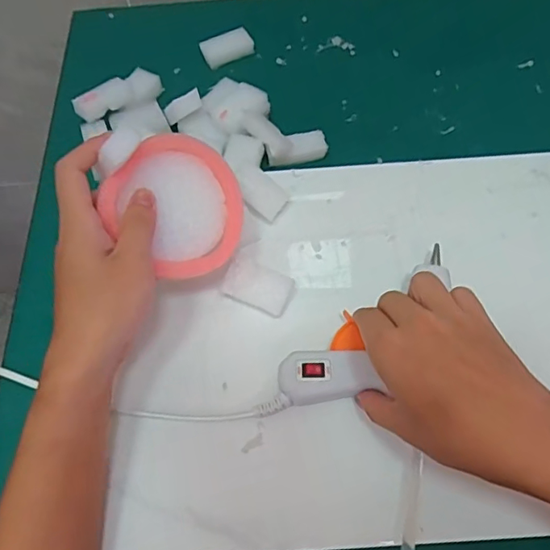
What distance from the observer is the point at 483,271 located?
1.342 feet

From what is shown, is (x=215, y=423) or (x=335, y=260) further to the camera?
(x=335, y=260)

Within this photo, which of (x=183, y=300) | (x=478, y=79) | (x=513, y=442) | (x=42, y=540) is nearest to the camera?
(x=513, y=442)

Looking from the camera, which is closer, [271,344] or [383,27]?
[271,344]

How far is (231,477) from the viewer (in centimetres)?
33.8

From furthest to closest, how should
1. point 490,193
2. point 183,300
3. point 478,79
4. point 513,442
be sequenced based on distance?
point 478,79, point 490,193, point 183,300, point 513,442

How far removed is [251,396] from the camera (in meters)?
0.36

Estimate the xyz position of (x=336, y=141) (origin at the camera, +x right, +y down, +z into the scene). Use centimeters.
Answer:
(5.8, -12.6, 48.9)

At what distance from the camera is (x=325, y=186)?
17.74 inches

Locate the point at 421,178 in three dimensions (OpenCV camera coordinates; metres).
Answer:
(0.128, -0.084, 0.452)

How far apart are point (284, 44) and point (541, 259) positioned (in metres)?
0.35

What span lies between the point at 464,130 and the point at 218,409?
1.158ft

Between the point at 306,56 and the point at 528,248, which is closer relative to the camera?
the point at 528,248

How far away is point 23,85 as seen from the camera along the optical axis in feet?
2.53

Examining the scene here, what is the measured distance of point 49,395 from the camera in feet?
0.94

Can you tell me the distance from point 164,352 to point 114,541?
0.12m

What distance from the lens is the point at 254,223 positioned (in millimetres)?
426

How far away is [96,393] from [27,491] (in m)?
0.06

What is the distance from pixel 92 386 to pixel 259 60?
1.315 ft

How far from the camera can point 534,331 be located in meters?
0.38

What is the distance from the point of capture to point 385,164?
466 mm

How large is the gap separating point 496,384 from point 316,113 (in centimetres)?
34.0

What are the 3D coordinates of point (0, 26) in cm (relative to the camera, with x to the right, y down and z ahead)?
(-36.9, -33.4, 69.6)
